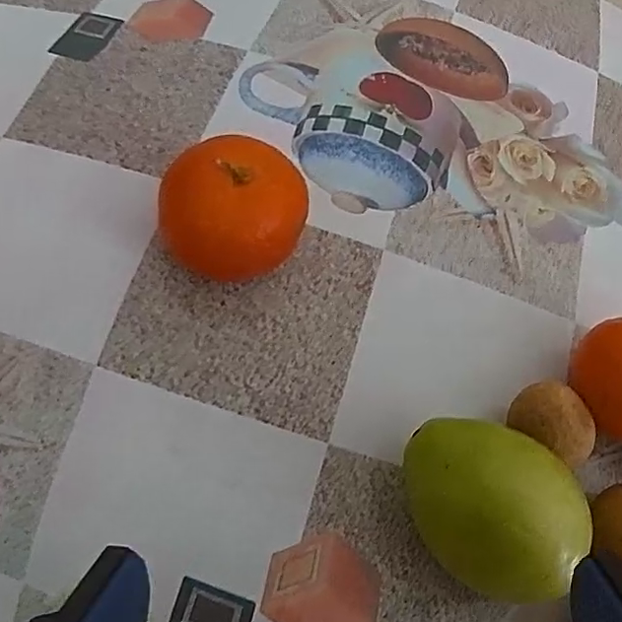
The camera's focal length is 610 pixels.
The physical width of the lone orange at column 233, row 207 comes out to 1.5 inches.
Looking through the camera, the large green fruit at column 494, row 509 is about 5.1 inches away.
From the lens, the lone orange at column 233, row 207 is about 5.4 inches away.
